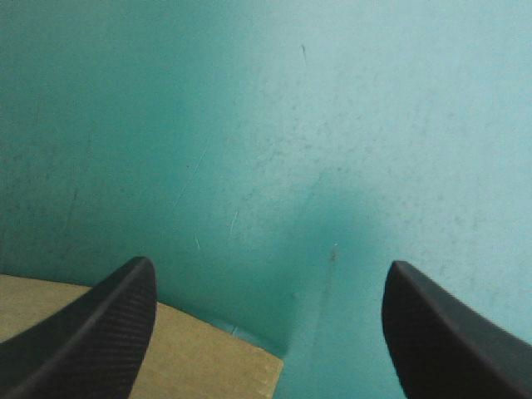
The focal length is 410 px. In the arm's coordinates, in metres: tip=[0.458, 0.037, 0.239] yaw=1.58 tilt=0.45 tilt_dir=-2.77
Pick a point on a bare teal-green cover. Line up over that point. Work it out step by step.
Bare teal-green cover: pixel (332, 125)
Going straight down, the gripper lands at: (304, 241)
Gap right in the image ~ 0.018 m
Gap up in the image ~ 0.079 m
Image right, in the arm's axes = (cos(yaw), sin(yaw)) = (cos(1.58), sin(1.58)) = (-0.009, 1.000)
Image up, in the arm's axes = (-sin(yaw), cos(yaw)) = (-1.000, -0.009)
Move = gap right * image right + gap up * image up = 0.018 * (-0.009, 1.000) + 0.079 * (-1.000, -0.009) = (-0.079, 0.017) m
Target = tip + move = (0.458, 0.037) + (-0.079, 0.017) = (0.379, 0.054) m
Length of the move = sqrt((-0.079)**2 + 0.017**2) = 0.081 m
Lined up before moving (within 0.02 m)? 0.081 >= 0.02, so no
